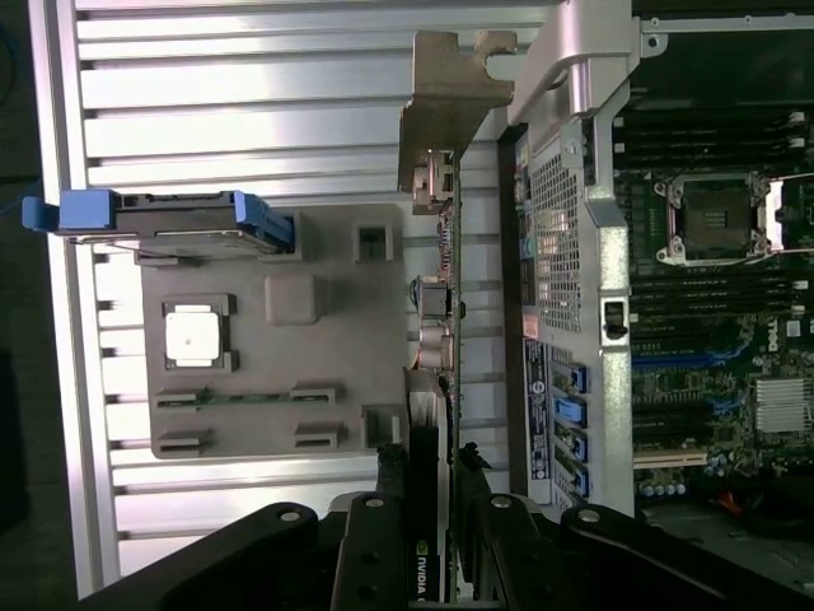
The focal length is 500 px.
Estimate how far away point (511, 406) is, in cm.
42.1
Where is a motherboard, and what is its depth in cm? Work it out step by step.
Pixel: (716, 183)
Opposite edges: (711, 111), (728, 474)
Size in the image = √((728 - 711)² + (474 - 111)²) = 363 px
Actual size ≈ 30.6 cm
Depth = focal length · actual size / size in the image = 500 · 30.6 / 363 = 42.1 cm
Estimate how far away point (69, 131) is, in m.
0.41
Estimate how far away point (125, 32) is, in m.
0.41
